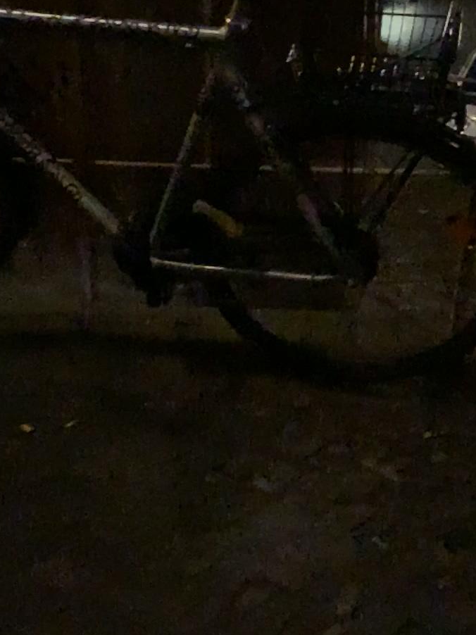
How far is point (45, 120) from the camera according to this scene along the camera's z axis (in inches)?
99.9

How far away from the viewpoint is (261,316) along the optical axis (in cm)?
284

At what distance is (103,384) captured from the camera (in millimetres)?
2572

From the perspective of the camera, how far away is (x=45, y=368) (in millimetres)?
2628

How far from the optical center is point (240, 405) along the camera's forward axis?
2.50 metres

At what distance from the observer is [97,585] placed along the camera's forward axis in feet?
6.64

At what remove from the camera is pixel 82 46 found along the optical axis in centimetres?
241

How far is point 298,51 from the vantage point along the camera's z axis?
2.15m

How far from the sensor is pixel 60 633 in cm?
192

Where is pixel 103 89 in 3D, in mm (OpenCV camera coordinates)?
(-303, -514, 2479)

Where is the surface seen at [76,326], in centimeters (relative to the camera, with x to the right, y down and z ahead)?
(-40, 2, 277)

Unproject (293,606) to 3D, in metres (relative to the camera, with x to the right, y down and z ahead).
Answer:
(0.10, 0.51, 1.99)
